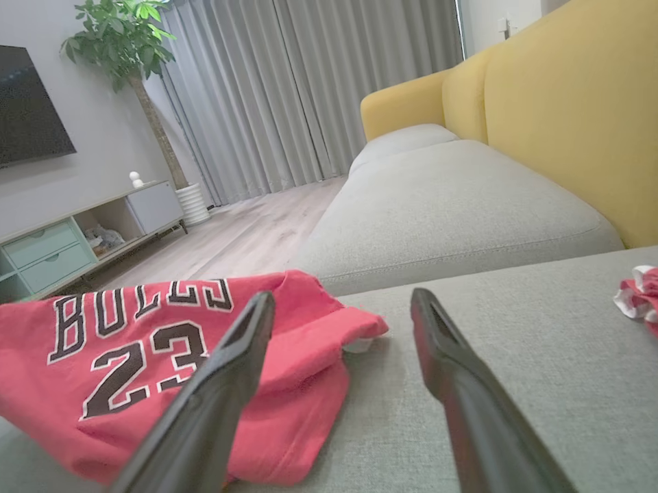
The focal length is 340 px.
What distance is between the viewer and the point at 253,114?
3.60 metres

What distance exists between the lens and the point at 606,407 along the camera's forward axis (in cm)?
18.4

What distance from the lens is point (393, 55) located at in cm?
318.1

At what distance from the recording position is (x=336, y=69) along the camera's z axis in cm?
331.3

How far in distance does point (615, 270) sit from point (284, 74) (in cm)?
359.9

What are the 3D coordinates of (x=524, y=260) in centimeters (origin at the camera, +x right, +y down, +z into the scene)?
(28.8, 2.1, 49.0)

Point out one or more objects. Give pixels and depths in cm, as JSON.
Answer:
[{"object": "jersey", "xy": [138, 356], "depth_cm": 26.8}]

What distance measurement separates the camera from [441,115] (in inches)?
97.30

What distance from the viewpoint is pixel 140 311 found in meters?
0.30

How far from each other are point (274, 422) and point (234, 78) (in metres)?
3.87

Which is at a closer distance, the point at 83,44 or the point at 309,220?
the point at 309,220

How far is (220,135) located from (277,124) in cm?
65.9

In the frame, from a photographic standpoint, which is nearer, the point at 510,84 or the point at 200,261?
the point at 510,84

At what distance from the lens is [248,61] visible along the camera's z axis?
343.7 cm

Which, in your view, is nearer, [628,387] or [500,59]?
[628,387]

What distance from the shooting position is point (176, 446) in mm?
61

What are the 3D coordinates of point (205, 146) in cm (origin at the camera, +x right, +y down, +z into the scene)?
(-133.8, -108.9, 381.3)

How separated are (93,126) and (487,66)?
287.5 centimetres
